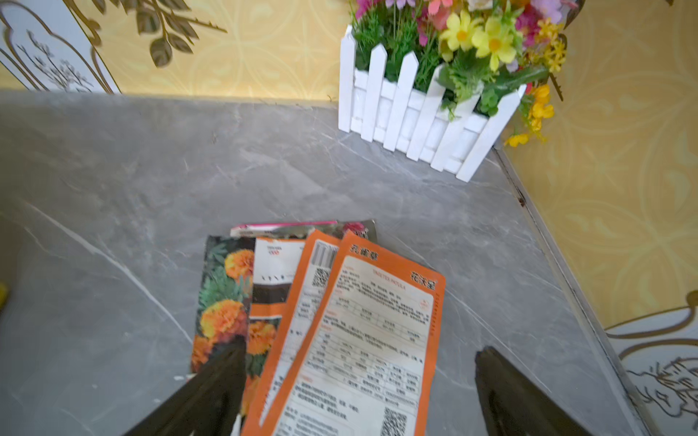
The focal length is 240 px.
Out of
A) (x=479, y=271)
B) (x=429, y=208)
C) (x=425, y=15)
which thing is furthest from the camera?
(x=429, y=208)

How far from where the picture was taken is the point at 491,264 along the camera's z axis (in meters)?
0.28

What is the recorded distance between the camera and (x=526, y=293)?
0.862ft

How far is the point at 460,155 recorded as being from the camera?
12.49 inches

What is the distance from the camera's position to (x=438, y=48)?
0.792 ft

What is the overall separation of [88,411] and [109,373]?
22 millimetres

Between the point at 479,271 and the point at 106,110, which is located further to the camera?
the point at 106,110

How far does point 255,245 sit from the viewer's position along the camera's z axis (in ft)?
0.78

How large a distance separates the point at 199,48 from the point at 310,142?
20.0cm

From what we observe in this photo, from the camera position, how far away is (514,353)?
0.757 feet

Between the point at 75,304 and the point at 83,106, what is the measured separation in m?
0.28

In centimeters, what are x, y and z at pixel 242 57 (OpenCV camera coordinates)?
(-16.5, -22.1, 35.9)

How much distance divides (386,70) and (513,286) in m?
0.27

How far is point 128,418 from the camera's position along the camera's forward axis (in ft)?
0.58

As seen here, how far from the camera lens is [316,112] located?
0.38 metres

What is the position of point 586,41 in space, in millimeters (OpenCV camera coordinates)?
(286, -205, 302)

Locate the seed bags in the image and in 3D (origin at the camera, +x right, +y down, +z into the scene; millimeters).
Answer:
(340, 320), at (-12, 81, 211)

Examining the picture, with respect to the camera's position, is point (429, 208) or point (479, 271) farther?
point (429, 208)
